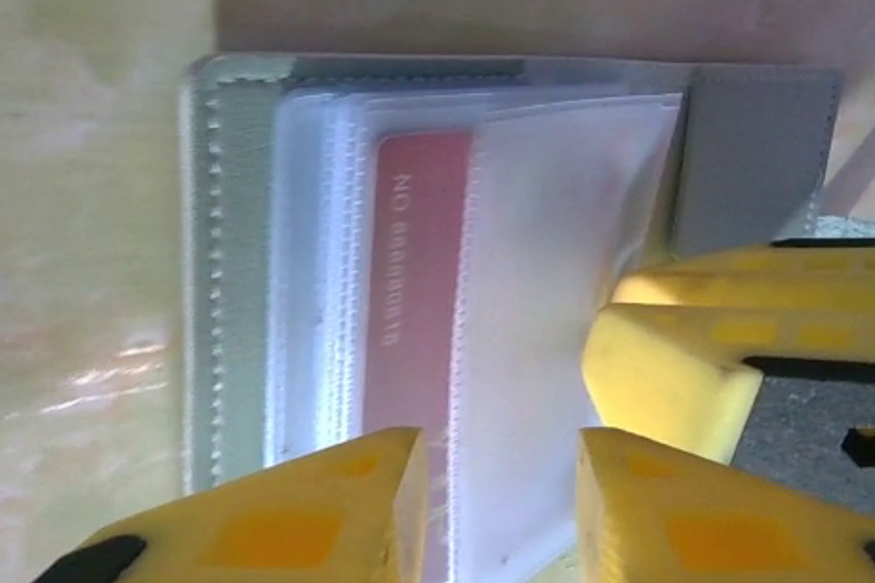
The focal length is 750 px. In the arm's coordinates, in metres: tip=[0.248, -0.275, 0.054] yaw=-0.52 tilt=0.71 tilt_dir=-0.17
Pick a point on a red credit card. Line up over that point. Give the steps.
Red credit card: at (420, 301)
Spot straight below the gripper: (390, 336)
Error right in the picture ≈ 0.006 m
Error up in the picture ≈ 0.004 m
Picture right, in the arm's axes = (cos(yaw), sin(yaw)) = (cos(-0.52), sin(-0.52)) = (0.868, -0.497)
Picture up, in the arm's axes = (-sin(yaw), cos(yaw)) = (0.497, 0.868)
Move = error right * picture right + error up * picture up = 0.006 * (0.868, -0.497) + 0.004 * (0.497, 0.868) = (0.007, 0.000) m
Target = tip + move = (0.248, -0.275) + (0.007, 0.000) = (0.255, -0.275) m
Distance to move = sqrt(0.007^2 + 0.000^2) = 0.007 m
Already lined up (within 0.02 m)? 0.007 < 0.02, so yes
